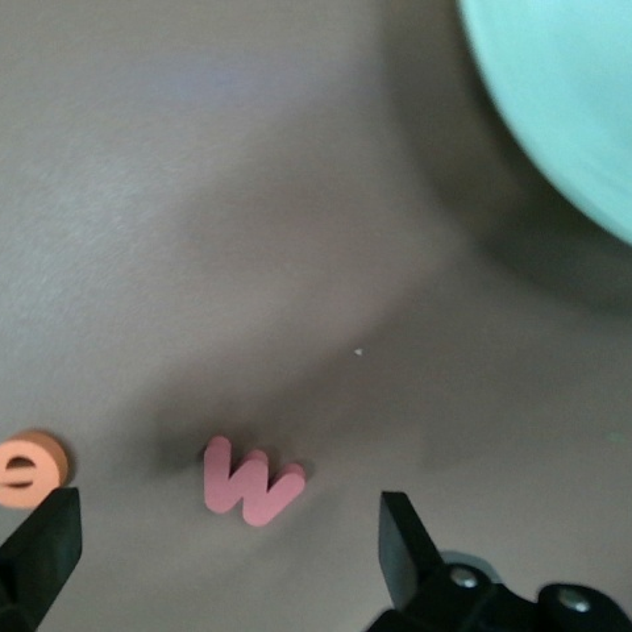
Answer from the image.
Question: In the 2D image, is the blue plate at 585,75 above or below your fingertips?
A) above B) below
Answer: A) above

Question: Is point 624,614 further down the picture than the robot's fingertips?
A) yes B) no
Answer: A) yes

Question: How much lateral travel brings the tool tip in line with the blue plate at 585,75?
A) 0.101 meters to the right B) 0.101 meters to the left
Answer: A) 0.101 meters to the right

